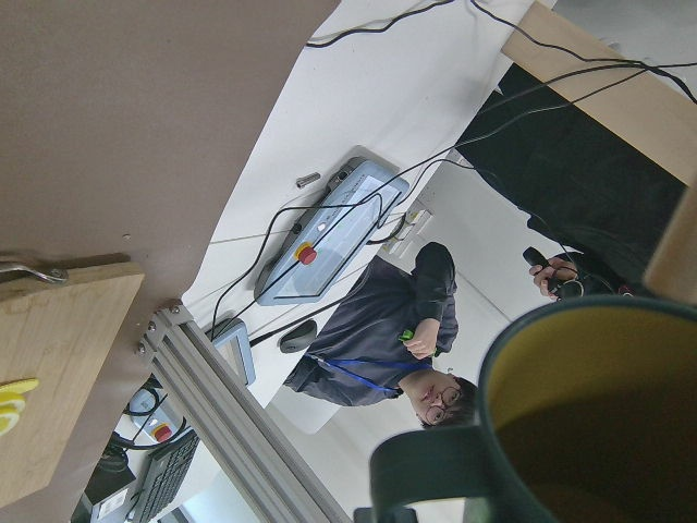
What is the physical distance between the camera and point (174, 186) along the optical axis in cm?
38.0

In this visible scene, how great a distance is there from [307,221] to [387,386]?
2.946 ft

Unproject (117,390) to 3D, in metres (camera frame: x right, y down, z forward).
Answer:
(-0.248, 0.135, 0.540)

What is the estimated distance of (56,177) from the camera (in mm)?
301

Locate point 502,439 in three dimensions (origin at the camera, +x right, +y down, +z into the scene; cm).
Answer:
(5.1, 5.8, 16.8)

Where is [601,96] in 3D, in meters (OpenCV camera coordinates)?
(0.406, -0.270, 0.812)

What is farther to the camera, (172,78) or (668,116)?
(668,116)

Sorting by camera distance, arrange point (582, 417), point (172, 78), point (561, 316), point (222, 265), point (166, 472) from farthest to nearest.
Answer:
point (166, 472) → point (222, 265) → point (172, 78) → point (582, 417) → point (561, 316)

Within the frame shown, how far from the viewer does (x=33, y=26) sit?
0.234 meters

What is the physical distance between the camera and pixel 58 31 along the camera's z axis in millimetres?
243

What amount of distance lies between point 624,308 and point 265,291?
70.1cm

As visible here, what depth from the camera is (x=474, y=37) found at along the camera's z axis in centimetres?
78.3

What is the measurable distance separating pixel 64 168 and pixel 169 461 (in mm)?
925

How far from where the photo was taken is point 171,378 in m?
0.483

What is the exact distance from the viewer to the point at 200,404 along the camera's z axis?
18.25 inches

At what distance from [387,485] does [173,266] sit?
1.218 feet

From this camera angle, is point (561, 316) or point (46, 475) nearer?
point (561, 316)

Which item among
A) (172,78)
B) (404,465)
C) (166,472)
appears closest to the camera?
(404,465)

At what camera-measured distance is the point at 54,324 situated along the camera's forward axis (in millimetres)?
370

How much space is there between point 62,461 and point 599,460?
1.950 ft

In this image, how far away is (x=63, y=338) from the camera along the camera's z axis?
389mm

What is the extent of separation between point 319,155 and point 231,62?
372 millimetres

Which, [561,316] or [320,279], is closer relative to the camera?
[561,316]
